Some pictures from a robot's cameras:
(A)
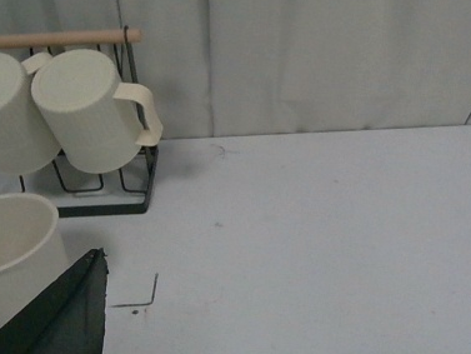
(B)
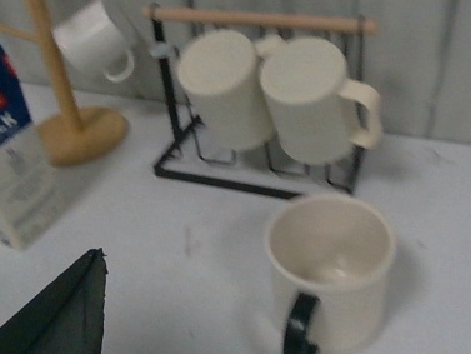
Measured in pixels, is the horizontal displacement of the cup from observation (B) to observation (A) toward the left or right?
left

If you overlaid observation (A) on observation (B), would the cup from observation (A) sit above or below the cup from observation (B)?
above

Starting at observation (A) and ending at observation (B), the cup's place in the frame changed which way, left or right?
right

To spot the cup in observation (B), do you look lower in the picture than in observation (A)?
yes

